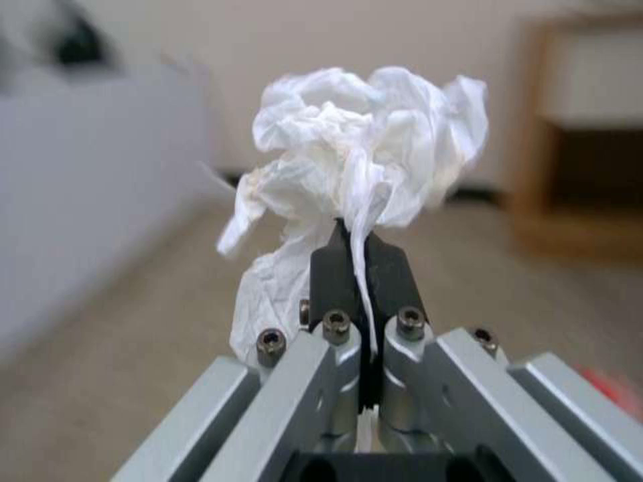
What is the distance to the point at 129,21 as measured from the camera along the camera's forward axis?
51.79 inches

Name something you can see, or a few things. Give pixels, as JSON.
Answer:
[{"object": "crumpled white tissue", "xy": [362, 154]}]

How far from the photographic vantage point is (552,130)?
732 millimetres

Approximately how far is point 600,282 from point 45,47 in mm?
2155

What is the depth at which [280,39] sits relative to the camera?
1155 mm

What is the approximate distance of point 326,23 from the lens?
1.090 meters

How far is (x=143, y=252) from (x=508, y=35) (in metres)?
1.224

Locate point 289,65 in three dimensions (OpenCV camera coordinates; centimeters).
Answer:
(-12.0, -48.0, 117.6)

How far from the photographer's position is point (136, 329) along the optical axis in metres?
0.777

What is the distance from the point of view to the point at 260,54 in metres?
1.196

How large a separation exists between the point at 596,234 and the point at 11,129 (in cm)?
137.6

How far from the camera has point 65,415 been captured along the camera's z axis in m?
0.606

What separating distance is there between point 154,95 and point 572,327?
1.240 m

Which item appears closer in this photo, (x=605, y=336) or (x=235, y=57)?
(x=605, y=336)

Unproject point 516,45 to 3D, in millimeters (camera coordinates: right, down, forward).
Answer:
(572, -435, 951)

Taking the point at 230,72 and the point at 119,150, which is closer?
the point at 119,150

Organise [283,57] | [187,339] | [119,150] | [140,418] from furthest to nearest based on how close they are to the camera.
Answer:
[283,57] → [119,150] → [187,339] → [140,418]

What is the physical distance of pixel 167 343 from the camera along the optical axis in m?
0.737
